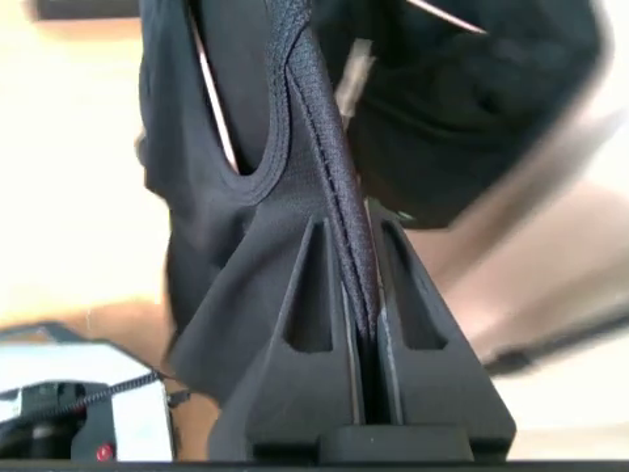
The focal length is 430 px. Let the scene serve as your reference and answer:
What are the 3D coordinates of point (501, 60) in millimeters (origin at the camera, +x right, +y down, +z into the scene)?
(212, -198, 475)

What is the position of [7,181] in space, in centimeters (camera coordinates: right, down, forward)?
(-94.0, -16.6, 129.4)

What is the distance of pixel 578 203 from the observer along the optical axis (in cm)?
56.7

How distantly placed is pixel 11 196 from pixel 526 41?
4.632ft

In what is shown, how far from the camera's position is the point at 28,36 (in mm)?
1568

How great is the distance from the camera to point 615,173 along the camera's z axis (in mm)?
511

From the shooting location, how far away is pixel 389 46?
1.699 ft

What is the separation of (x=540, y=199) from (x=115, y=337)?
108.6 cm

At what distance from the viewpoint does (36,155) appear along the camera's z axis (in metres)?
1.357

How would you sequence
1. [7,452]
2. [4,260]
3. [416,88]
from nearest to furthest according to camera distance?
[416,88] → [7,452] → [4,260]

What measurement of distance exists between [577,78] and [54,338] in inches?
41.63

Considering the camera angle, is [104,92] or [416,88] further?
[104,92]

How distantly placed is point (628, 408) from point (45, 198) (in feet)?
4.955

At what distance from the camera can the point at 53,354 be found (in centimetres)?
89.3

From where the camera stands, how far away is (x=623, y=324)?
1.205ft

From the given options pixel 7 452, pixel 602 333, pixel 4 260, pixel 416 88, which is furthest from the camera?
pixel 4 260

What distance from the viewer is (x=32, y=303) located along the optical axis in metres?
1.153

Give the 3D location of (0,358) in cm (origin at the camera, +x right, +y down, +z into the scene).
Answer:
(-61.5, 24.0, 82.8)

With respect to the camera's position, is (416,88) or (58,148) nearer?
(416,88)

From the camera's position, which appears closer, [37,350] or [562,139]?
[562,139]

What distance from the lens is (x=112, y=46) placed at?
164.6 centimetres

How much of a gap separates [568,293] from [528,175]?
0.199m

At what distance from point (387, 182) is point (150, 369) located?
2.294 feet
